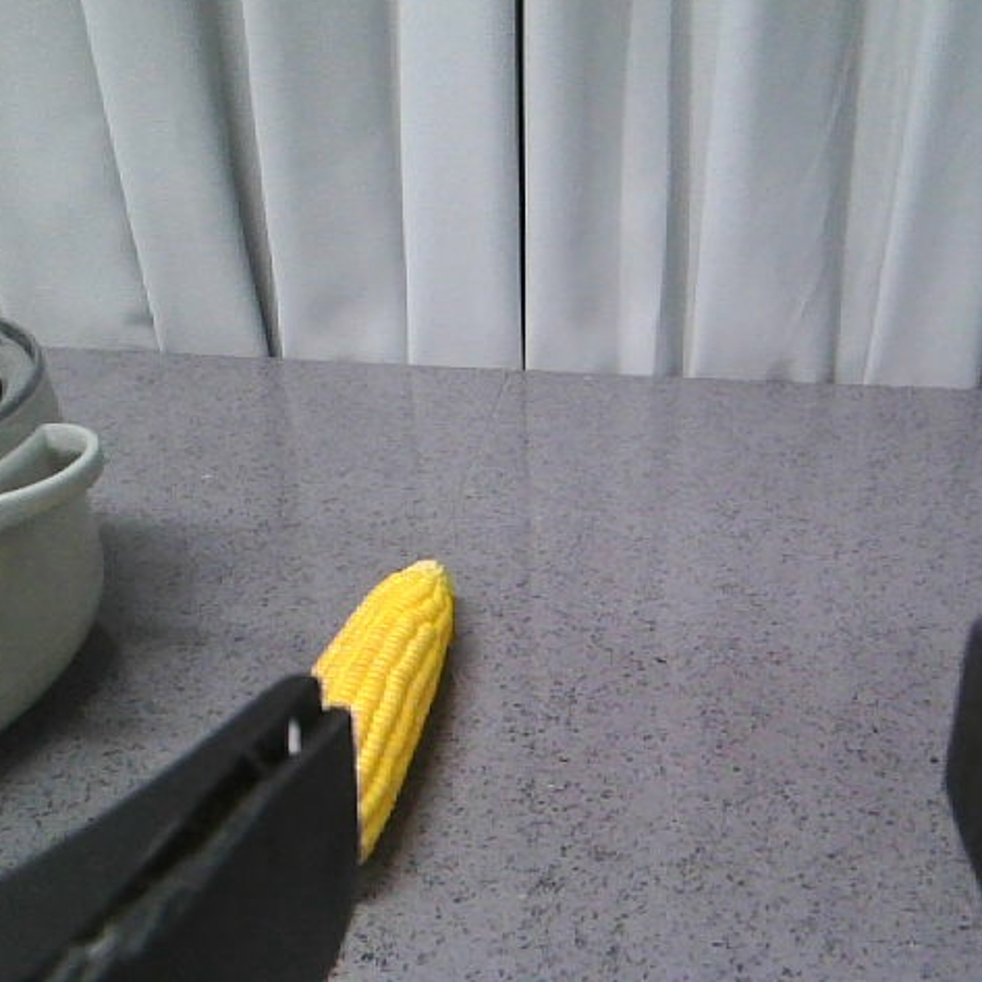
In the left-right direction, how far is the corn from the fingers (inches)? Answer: left: 4.0 in
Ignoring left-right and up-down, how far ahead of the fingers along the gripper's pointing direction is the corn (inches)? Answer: 9.8 in
